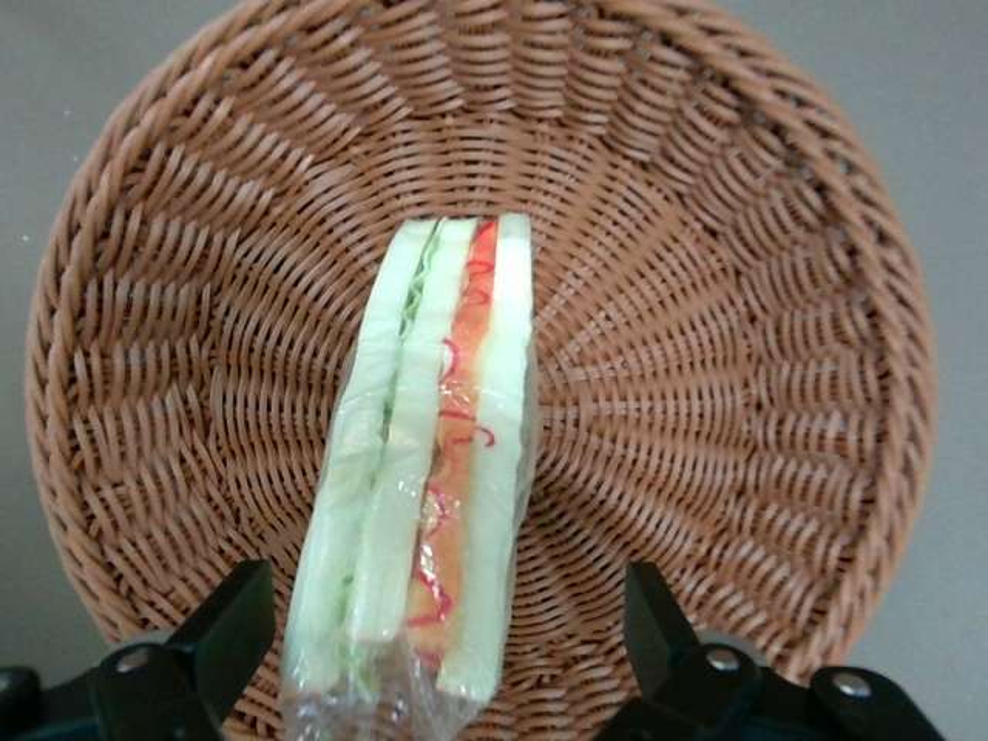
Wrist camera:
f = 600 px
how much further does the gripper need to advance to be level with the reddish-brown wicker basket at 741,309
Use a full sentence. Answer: To be level with the reddish-brown wicker basket at 741,309, the gripper must still advance 72 mm.
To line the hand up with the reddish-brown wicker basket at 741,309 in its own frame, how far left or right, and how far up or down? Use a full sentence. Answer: The in-plane displacement from the gripper axis to the reddish-brown wicker basket at 741,309 amounts to 104 mm to the right and 67 mm up.
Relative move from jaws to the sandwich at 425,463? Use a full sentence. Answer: The gripper-frame move from the fingertips to the sandwich at 425,463 is 6 mm to the left, 33 mm up and 10 mm back.
